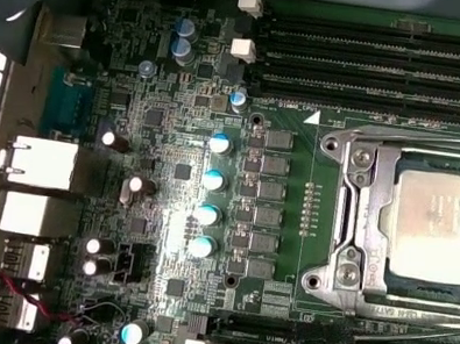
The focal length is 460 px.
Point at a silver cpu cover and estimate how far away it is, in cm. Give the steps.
Location: (360, 219)
Opposite edges: (430, 322), (448, 139)
Span in the image = sqrt((448 - 430)**2 + (322 - 139)**2) = 184 px
Actual span ~ 7.3 cm
Distance from the camera = focal length * actual span / span in the image = 460 * 7.3 / 184 = 18.2 cm
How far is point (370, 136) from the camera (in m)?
0.19
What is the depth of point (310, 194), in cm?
18.7
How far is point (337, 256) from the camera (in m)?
0.18
